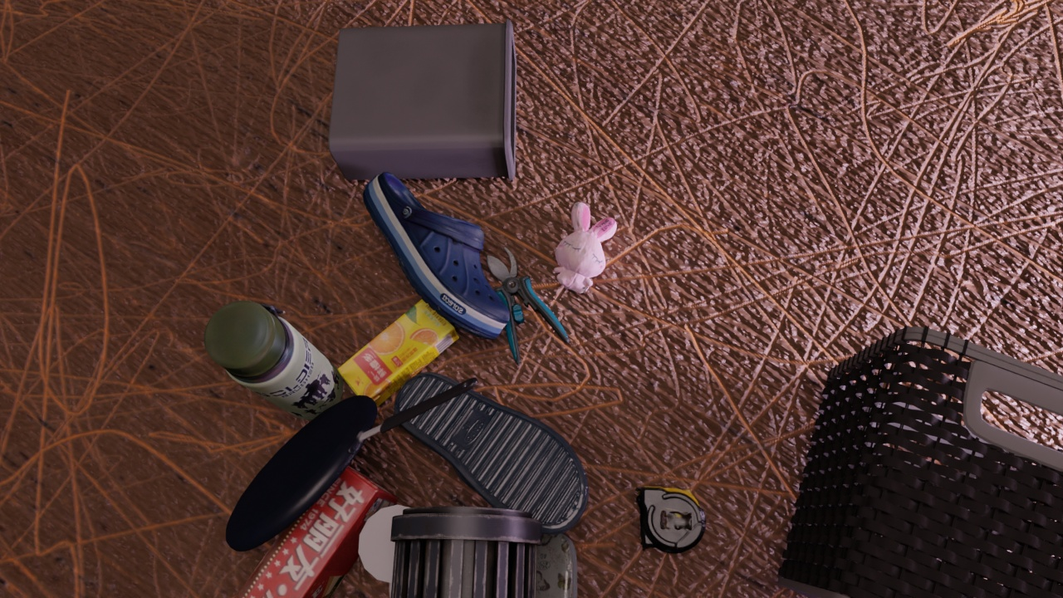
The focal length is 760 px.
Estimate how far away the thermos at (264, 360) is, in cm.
79.9
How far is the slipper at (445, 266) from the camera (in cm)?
89.9
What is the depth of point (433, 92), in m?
0.926
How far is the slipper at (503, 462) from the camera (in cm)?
84.3
